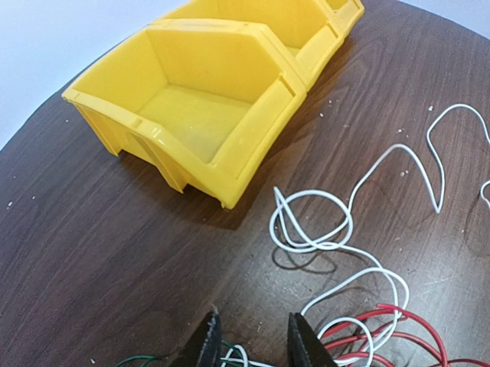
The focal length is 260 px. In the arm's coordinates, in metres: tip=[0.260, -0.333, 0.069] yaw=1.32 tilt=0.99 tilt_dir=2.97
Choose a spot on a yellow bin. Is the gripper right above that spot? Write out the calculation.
Yellow bin: at (196, 95)
Where the gripper would land: (266, 328)
Offset right in the picture ≈ -0.067 m
Offset up in the picture ≈ 0.217 m
Picture right, in the arm's axes = (cos(yaw), sin(yaw)) = (cos(1.32), sin(1.32)) = (0.248, 0.969)
Picture up, in the arm's axes = (-sin(yaw), cos(yaw)) = (-0.969, 0.248)
Move = offset right * picture right + offset up * picture up = -0.067 * (0.248, 0.969) + 0.217 * (-0.969, 0.248) = (-0.227, -0.011) m
New position = tip + move = (0.260, -0.333) + (-0.227, -0.011) = (0.033, -0.344) m
Length of the move = sqrt((-0.227)^2 + (-0.011)^2) = 0.227 m
Lined up (within 0.02 m)? 0.227 >= 0.02, so no
